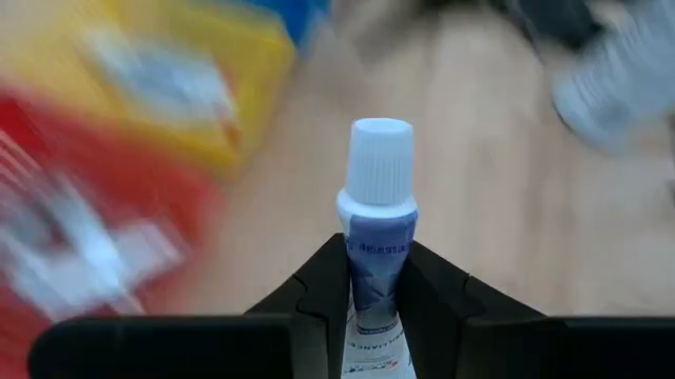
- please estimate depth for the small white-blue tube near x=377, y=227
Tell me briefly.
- The distance from the camera to the small white-blue tube near x=377, y=227 is 8.1 centimeters.
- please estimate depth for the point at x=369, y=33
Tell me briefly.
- The distance from the camera to the point at x=369, y=33 is 33.3 centimeters.
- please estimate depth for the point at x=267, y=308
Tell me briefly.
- The distance from the camera to the point at x=267, y=308 is 6.2 centimeters.
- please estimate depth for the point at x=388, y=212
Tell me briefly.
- The distance from the camera to the point at x=388, y=212 is 8.1 centimeters.
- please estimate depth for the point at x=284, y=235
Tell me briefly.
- The distance from the camera to the point at x=284, y=235 is 23.1 centimeters.
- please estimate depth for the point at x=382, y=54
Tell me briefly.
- The distance from the camera to the point at x=382, y=54 is 32.6 centimeters.
